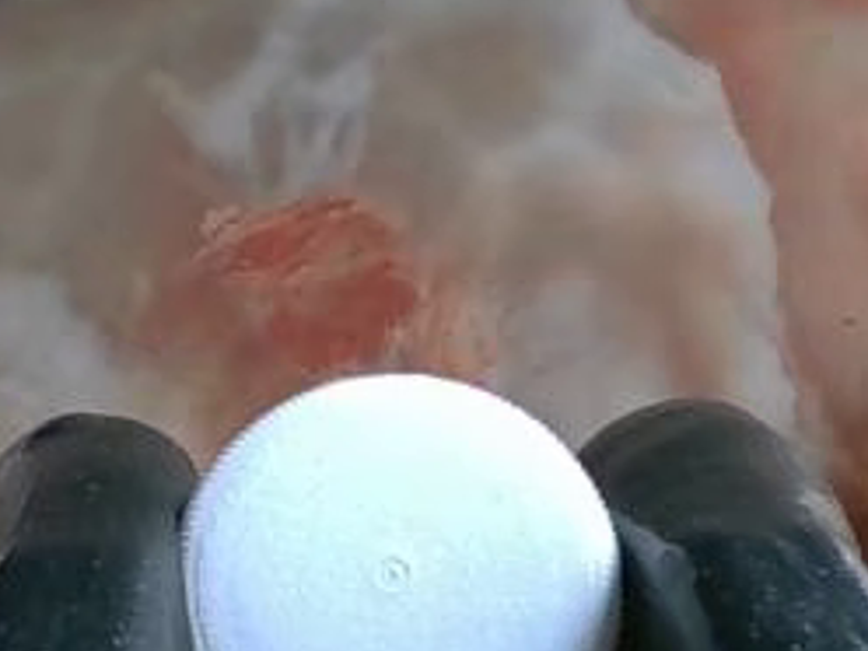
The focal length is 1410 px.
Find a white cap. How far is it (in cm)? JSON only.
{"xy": [400, 547], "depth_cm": 8.6}
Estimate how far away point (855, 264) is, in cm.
24.0
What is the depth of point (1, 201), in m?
0.270
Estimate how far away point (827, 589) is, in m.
0.073
